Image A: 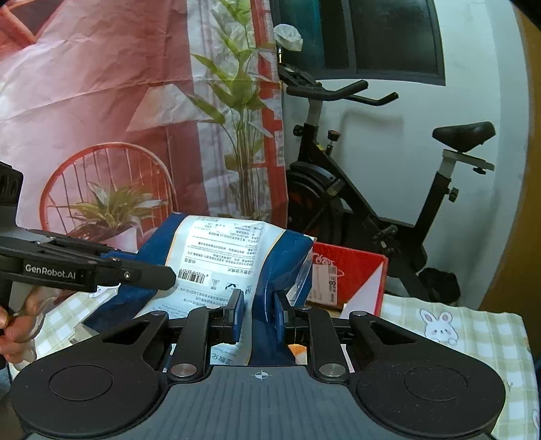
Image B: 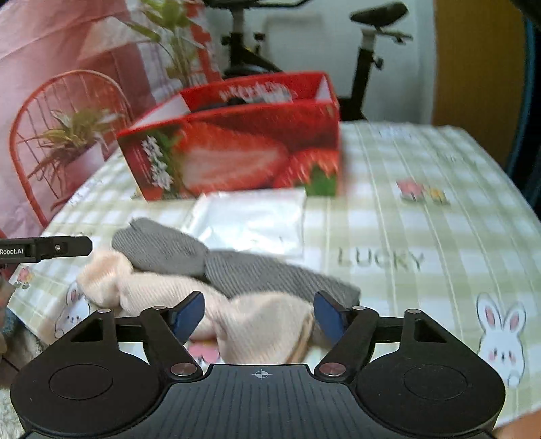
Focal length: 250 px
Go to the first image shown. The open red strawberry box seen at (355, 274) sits 364 mm from the camera.
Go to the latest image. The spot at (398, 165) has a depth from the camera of 352 mm.
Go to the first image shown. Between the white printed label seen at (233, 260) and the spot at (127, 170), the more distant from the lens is the spot at (127, 170).
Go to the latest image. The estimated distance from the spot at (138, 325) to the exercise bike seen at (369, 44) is 1101 mm.
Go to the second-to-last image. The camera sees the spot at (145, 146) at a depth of 614 mm.
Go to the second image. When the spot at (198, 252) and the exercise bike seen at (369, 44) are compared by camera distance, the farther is the exercise bike seen at (369, 44).
